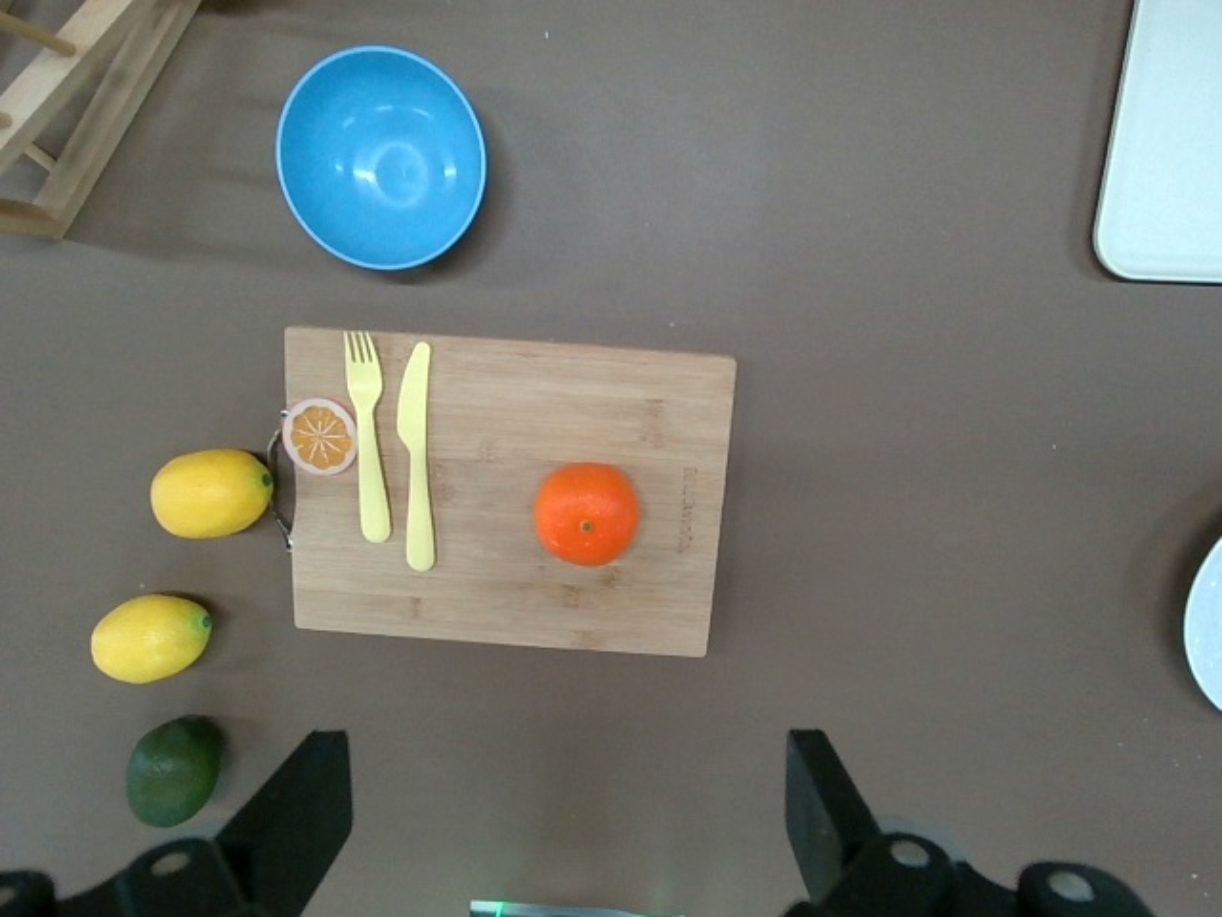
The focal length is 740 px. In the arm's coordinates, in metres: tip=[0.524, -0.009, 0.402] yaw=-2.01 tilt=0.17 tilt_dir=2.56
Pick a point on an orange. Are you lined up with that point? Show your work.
Orange: pixel (587, 511)
Spot straight below the gripper: (615, 412)
Gap right in the image ≈ -0.018 m
Gap up in the image ≈ -0.057 m
Image right, in the arm's axes = (cos(yaw), sin(yaw)) = (cos(-2.01), sin(-2.01)) = (-0.425, -0.905)
Image up, in the arm's axes = (-sin(yaw), cos(yaw)) = (0.905, -0.425)
Move = gap right × image right + gap up × image up = -0.018 × (-0.425, -0.905) + (-0.057) × (0.905, -0.425) = (-0.044, 0.041) m
Target = tip + move = (0.524, -0.009) + (-0.044, 0.041) = (0.480, 0.032) m
Distance to move = √((-0.044)² + 0.041²) = 0.060 m
Lined up (within 0.02 m)? 0.060 ≥ 0.02, so no
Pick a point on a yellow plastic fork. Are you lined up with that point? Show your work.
Yellow plastic fork: pixel (363, 367)
Spot straight below the gripper: (615, 412)
Gap right in the image ≈ -0.182 m
Gap up in the image ≈ 0.038 m
Image right, in the arm's axes = (cos(yaw), sin(yaw)) = (cos(-2.01), sin(-2.01)) = (-0.425, -0.905)
Image up, in the arm's axes = (-sin(yaw), cos(yaw)) = (0.905, -0.425)
Move = gap right × image right + gap up × image up = -0.182 × (-0.425, -0.905) + 0.038 × (0.905, -0.425) = (0.112, 0.149) m
Target = tip + move = (0.524, -0.009) + (0.112, 0.149) = (0.636, 0.140) m
Distance to move = √(0.112² + 0.149²) = 0.186 m
Lined up (within 0.02 m)? 0.186 ≥ 0.02, so no
